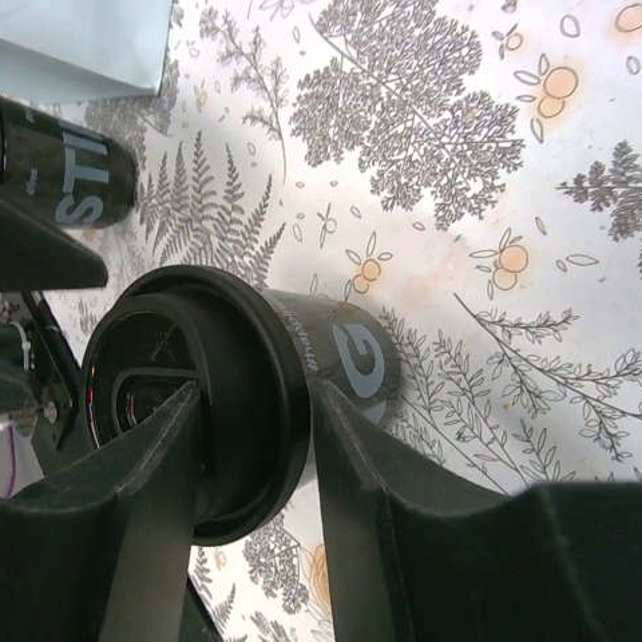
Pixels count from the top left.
in the photo, does the paper bag at (39, 50) have to go down or up to get to the cup at (187, 324)? Answer: down
How should the gripper move sideways to get away from the cup at (187, 324): to the left or to the right? Answer: right
Is the paper bag at (39, 50) to the left or right of the gripper in the image? Answer: left
